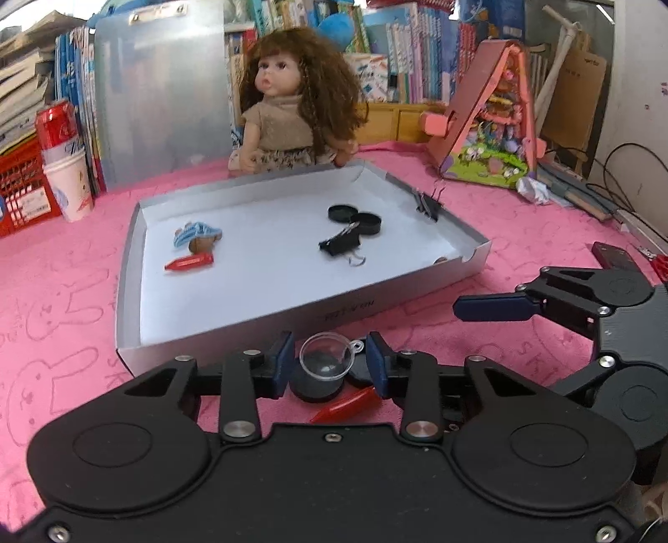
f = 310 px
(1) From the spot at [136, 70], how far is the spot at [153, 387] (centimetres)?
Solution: 51.0 cm
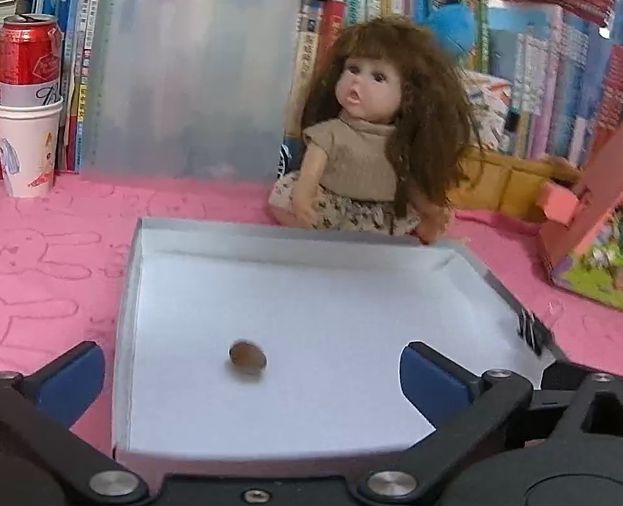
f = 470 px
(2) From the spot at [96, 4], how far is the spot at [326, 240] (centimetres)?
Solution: 35.3 cm
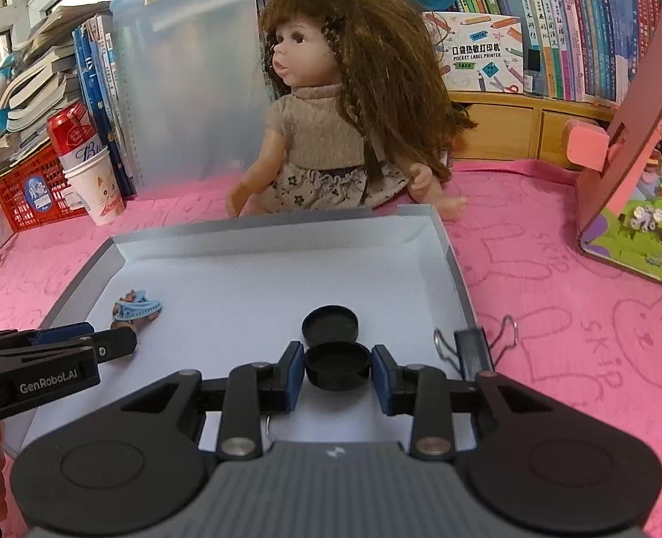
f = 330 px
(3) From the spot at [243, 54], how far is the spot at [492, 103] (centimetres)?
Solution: 29.6 cm
